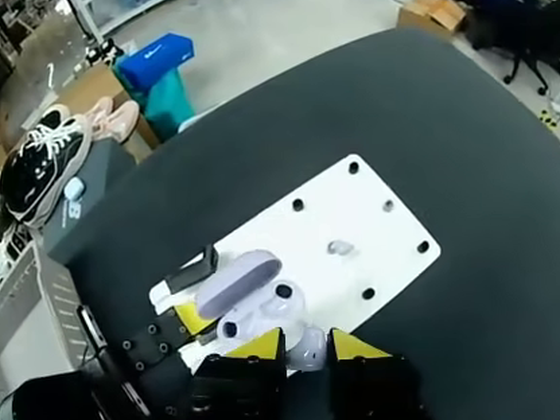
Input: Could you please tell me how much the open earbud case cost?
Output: The photo can't show its price.
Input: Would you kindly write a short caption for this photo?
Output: A gripper with yellow-marked fingers works with earbuds and their open case at a cluttered workspace.
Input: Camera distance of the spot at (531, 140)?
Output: About 33.0 centimetres
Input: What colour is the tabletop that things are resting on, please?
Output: The tabletop is dark grey, nearly black.
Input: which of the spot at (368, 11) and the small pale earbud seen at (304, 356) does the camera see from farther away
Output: The spot at (368, 11)
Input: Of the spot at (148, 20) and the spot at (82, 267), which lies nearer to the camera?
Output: The spot at (82, 267)
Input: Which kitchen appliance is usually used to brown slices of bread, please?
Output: A toaster.
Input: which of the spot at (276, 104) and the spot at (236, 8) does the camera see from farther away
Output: The spot at (236, 8)
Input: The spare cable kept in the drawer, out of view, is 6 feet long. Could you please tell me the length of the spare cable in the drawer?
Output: The spare cable is 6 feet long.
